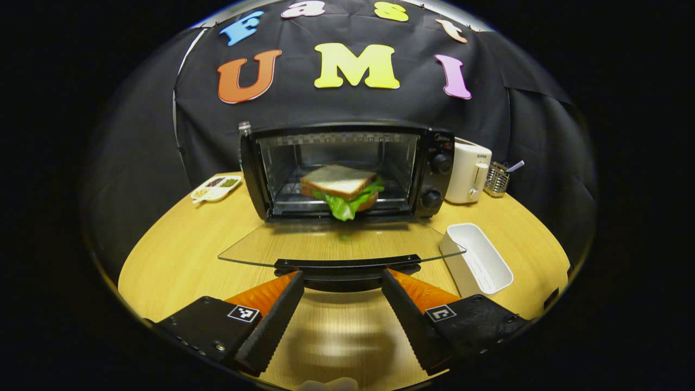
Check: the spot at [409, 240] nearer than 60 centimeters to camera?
Yes.
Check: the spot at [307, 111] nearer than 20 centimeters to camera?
No.
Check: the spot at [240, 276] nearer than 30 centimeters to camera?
Yes.
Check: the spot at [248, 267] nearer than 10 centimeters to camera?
No.
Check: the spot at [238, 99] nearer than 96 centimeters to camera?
Yes.
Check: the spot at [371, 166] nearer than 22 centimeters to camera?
No.
